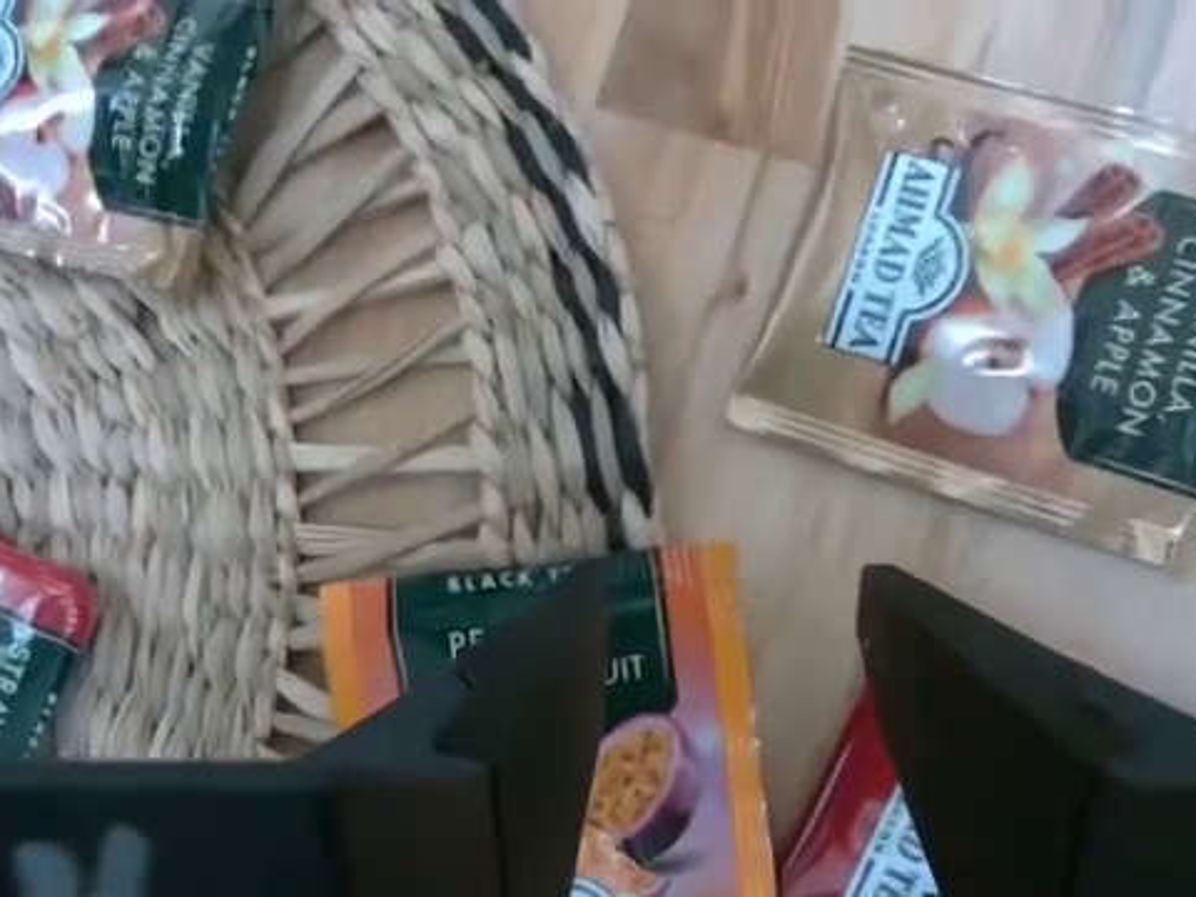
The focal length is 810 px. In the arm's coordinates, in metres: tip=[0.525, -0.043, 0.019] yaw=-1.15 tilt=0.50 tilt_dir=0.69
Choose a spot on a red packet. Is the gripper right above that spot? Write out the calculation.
Red packet: at (848, 823)
Where the gripper would land: (741, 584)
Error right in the picture ≈ 0.017 m
Error up in the picture ≈ -0.038 m
Picture right, in the arm's axes = (cos(yaw), sin(yaw)) = (cos(-1.15), sin(-1.15)) = (0.408, -0.913)
Picture up, in the arm's axes = (-sin(yaw), cos(yaw)) = (0.913, 0.408)
Move = error right × picture right + error up × picture up = 0.017 × (0.408, -0.913) + (-0.038) × (0.913, 0.408) = (-0.028, -0.031) m
New position = tip + move = (0.525, -0.043) + (-0.028, -0.031) = (0.497, -0.074) m
Distance to move = √((-0.028)² + (-0.031)²) = 0.042 m
Lined up (within 0.02 m)? 0.042 ≥ 0.02, so no
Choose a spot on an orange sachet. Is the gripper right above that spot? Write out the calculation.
Orange sachet: at (654, 711)
Where the gripper would land: (741, 584)
Error right in the picture ≈ -0.013 m
Error up in the picture ≈ -0.020 m
Picture right, in the arm's axes = (cos(yaw), sin(yaw)) = (cos(-1.15), sin(-1.15)) = (0.408, -0.913)
Picture up, in the arm's axes = (-sin(yaw), cos(yaw)) = (0.913, 0.408)
Move = error right × picture right + error up × picture up = -0.013 × (0.408, -0.913) + (-0.020) × (0.913, 0.408) = (-0.024, 0.004) m
New position = tip + move = (0.525, -0.043) + (-0.024, 0.004) = (0.501, -0.039) m
Distance to move = √((-0.024)² + 0.004²) = 0.024 m
Lined up (within 0.02 m)? 0.024 ≥ 0.02, so no
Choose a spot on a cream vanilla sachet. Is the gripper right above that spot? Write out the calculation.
Cream vanilla sachet: at (1050, 310)
Where the gripper would land: (741, 584)
Error right in the picture ≈ 0.049 m
Error up in the picture ≈ 0.043 m
Picture right, in the arm's axes = (cos(yaw), sin(yaw)) = (cos(-1.15), sin(-1.15)) = (0.408, -0.913)
Picture up, in the arm's axes = (-sin(yaw), cos(yaw)) = (0.913, 0.408)
Move = error right × picture right + error up × picture up = 0.049 × (0.408, -0.913) + 0.043 × (0.913, 0.408) = (0.059, -0.027) m
New position = tip + move = (0.525, -0.043) + (0.059, -0.027) = (0.584, -0.070) m
Distance to move = √(0.059² + (-0.027)²) = 0.065 m
Lined up (within 0.02 m)? 0.065 ≥ 0.02, so no
